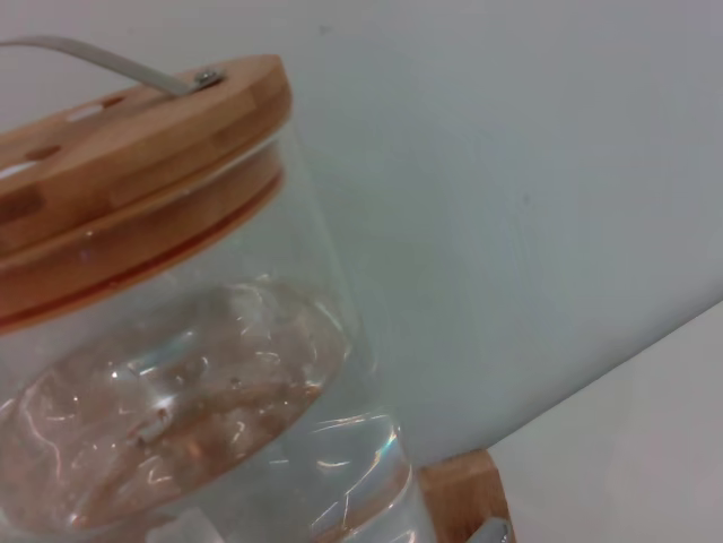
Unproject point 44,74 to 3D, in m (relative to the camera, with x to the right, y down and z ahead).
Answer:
(-0.142, -0.092, 0.318)

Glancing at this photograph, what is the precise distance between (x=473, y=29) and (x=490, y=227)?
122 mm

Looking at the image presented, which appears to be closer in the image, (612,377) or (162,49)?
(162,49)

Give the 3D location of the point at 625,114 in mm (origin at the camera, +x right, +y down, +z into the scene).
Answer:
(182, -108, 467)

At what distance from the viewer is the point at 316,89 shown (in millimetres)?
374

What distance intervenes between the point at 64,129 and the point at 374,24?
20.4 cm

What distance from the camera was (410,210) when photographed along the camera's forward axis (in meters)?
0.420

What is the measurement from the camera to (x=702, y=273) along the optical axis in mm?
541

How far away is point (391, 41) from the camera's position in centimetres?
38.5

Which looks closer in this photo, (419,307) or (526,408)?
(419,307)

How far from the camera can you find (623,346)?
0.529 metres

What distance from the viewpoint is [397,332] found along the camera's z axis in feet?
1.444

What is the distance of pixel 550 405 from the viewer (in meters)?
0.514

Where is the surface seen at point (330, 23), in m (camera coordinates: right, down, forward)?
(-0.013, -0.134, 0.368)

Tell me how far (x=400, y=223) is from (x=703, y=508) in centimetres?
23.6

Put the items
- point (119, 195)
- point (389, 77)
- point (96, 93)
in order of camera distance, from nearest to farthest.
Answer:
point (119, 195) < point (96, 93) < point (389, 77)

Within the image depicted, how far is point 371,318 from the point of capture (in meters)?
0.430

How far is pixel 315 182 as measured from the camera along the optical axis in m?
0.389

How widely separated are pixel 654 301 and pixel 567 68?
7.86 inches

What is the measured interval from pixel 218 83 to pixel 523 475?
343 millimetres

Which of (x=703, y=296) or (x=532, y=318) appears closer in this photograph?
(x=532, y=318)

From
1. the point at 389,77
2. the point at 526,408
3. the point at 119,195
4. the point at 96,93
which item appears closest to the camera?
the point at 119,195

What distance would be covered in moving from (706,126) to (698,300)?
5.41 inches
